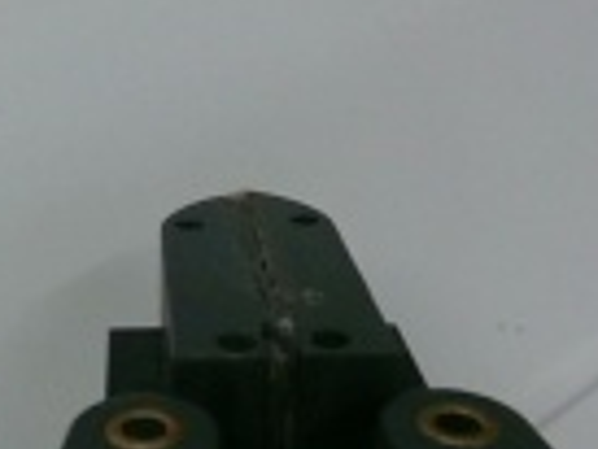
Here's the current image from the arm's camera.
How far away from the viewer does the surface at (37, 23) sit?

Maybe 15.7 centimeters.

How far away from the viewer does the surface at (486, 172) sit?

Maybe 13.4 centimeters.

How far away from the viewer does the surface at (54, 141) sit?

Maybe 13.9 centimeters.

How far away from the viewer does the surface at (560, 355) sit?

Maybe 11.0 centimeters.

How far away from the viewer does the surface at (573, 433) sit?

Maybe 8.7 centimeters.

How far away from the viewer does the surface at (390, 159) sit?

Maybe 13.6 centimeters.

